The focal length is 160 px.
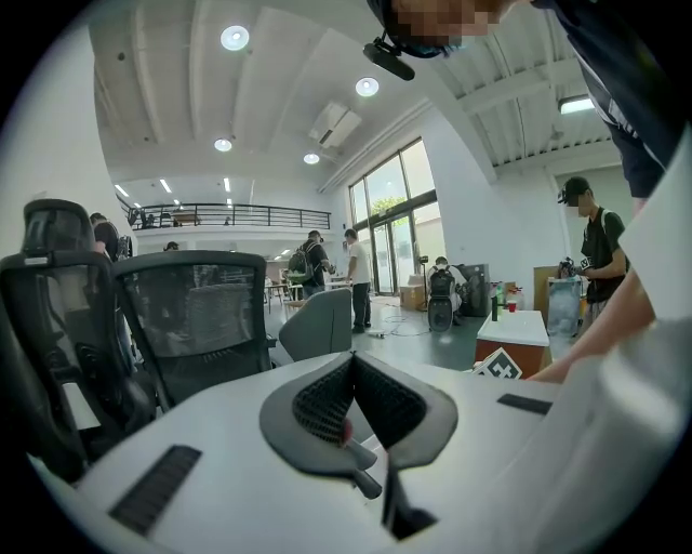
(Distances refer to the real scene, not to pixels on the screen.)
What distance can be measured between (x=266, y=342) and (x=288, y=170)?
6.16 m

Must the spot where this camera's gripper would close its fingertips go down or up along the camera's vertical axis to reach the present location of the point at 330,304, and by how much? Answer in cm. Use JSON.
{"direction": "down", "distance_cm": 8.9}

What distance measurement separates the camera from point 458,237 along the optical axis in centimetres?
301.7

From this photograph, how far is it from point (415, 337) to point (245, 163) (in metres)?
6.35

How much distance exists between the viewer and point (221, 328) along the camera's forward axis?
445mm

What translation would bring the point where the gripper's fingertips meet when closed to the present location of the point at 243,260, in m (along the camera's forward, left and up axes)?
(0.317, 0.309, 0.092)

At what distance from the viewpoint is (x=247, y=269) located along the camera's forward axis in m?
0.45

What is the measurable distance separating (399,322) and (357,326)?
730 millimetres

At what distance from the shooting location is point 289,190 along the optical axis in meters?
5.29

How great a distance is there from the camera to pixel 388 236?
467.3cm

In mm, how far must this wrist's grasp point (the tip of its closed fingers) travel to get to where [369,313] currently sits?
2390

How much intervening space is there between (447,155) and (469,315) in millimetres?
3415

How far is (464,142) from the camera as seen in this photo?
1.41m

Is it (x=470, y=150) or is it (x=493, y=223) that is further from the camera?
(x=493, y=223)

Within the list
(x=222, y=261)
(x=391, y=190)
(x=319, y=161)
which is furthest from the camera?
(x=319, y=161)

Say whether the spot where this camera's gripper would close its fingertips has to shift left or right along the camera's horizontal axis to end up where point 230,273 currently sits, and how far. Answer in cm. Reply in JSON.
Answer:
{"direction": "left", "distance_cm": 35.2}

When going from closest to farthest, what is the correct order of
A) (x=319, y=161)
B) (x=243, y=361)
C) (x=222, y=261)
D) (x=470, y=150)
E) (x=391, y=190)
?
(x=222, y=261), (x=243, y=361), (x=470, y=150), (x=391, y=190), (x=319, y=161)

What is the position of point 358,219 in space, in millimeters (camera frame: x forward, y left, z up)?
(5604, -371, 1931)

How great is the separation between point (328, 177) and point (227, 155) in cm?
362.7

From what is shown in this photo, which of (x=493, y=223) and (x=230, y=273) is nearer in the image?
(x=230, y=273)

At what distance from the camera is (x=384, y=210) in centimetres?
462.4

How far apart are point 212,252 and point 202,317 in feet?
0.69

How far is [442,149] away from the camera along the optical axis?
290.9 cm

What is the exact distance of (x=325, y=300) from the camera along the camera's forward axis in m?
0.71

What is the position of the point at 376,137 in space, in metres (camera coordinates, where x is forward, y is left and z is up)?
(3.618, -0.775, 3.647)

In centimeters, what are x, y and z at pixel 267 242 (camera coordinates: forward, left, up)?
(505.8, 265.9, 102.2)

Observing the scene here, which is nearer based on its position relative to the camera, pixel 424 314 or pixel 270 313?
pixel 424 314
